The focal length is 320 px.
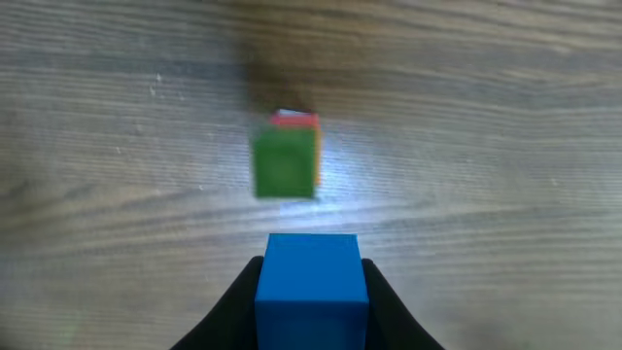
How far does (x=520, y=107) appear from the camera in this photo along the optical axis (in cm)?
21.6

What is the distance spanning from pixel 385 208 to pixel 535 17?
157 mm

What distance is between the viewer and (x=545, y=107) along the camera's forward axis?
215 mm

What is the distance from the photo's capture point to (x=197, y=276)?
265mm

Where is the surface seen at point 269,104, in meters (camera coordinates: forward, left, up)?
(0.217, 0.028, 0.051)

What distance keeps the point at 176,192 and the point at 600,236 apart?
331 millimetres

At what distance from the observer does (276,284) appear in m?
0.08

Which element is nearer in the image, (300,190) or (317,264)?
(317,264)

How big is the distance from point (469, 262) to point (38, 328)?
385 mm

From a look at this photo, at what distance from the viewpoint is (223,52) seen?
0.679ft

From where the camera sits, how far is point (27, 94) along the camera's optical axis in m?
0.22

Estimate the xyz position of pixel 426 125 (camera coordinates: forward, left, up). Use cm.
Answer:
(22.1, -8.0, 3.7)

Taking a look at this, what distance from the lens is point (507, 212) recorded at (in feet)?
0.79

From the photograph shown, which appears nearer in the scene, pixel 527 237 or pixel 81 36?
pixel 81 36

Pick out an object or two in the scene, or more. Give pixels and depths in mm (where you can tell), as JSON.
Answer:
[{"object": "orange-red cube", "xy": [293, 120]}, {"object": "small blue cube", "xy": [311, 283], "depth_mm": 78}]

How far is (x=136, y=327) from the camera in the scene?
0.935ft

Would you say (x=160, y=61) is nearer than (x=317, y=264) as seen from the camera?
No

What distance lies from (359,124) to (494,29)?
0.340ft
